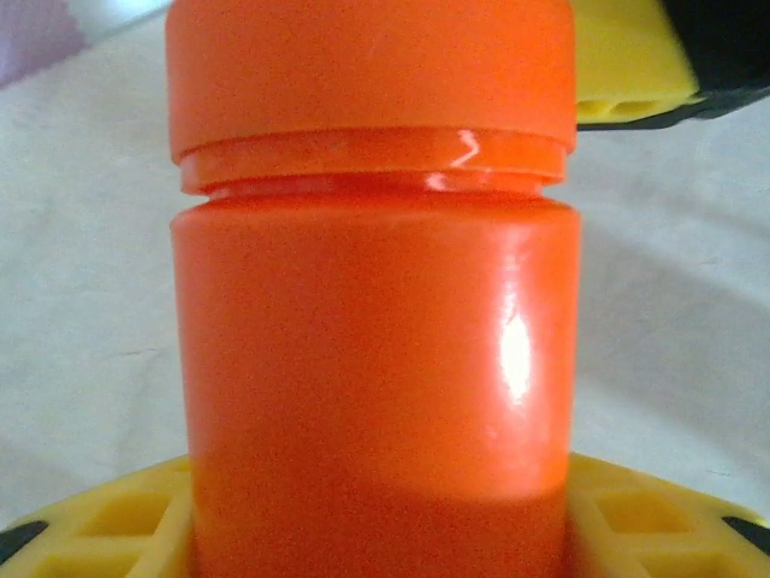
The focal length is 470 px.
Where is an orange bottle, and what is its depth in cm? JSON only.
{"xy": [375, 258], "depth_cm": 5.0}
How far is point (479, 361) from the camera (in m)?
0.05
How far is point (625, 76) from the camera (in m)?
0.11
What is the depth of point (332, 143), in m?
0.05
